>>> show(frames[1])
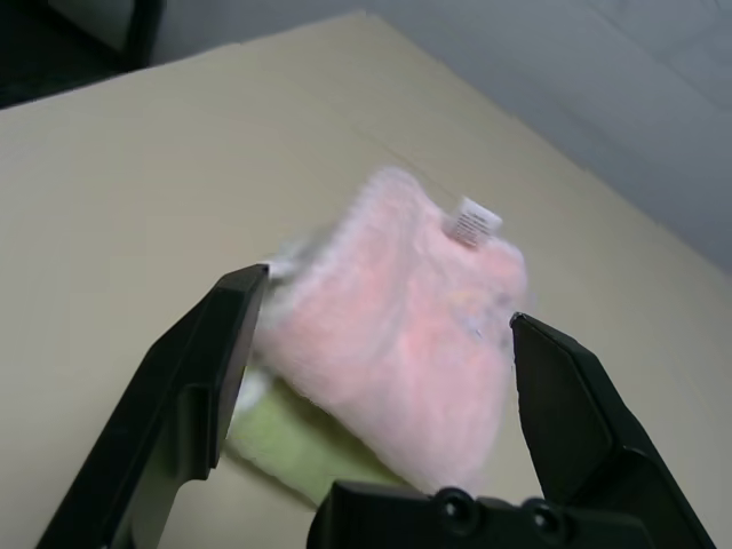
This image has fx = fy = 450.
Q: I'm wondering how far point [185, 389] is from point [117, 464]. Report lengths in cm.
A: 1.6 cm
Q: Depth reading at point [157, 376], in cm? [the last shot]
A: 7.8 cm
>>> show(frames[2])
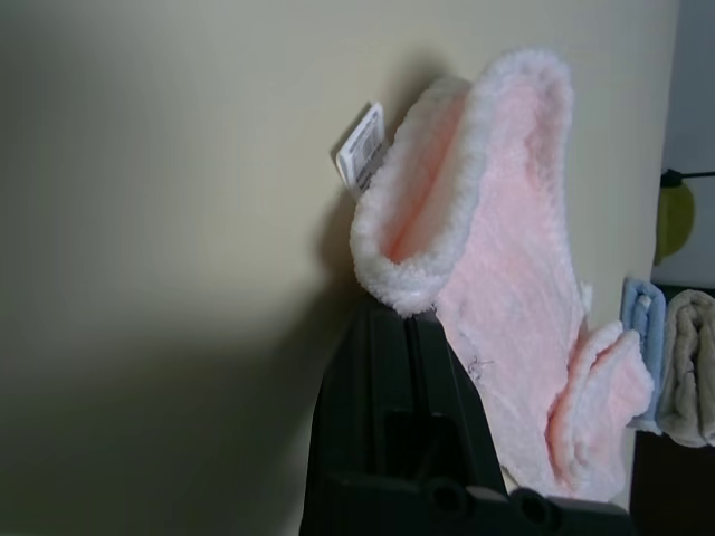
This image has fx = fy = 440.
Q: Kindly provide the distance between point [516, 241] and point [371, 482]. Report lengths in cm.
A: 15.0 cm
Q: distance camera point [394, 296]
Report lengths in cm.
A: 11.2 cm
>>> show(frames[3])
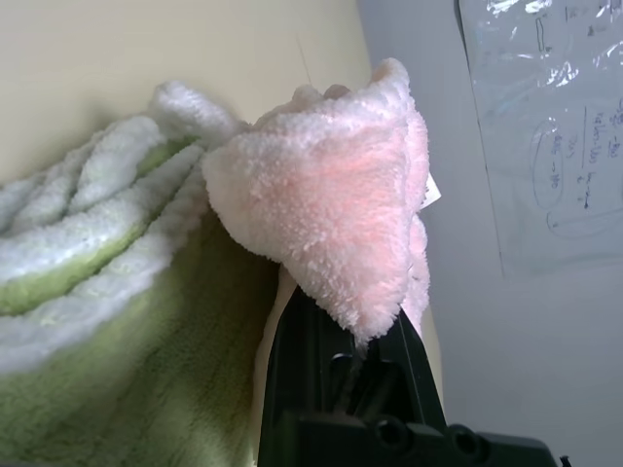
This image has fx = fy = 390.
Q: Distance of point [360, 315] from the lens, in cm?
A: 8.8 cm
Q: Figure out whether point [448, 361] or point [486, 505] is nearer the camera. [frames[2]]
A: Point [486, 505]
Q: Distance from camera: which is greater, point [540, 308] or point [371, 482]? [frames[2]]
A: Point [540, 308]
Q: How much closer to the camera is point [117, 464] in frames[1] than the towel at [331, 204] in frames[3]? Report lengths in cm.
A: 2.6 cm
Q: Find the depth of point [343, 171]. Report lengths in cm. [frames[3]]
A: 9.2 cm
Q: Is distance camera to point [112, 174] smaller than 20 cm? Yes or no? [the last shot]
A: Yes
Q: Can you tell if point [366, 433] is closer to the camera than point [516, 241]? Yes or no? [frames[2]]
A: Yes
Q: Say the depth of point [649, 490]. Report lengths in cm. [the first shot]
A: 7.7 cm
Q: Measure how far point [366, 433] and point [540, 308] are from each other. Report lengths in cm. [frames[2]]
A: 15.5 cm
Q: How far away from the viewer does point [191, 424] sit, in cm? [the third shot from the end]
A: 8.1 cm
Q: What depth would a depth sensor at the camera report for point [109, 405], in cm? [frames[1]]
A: 16.9 cm
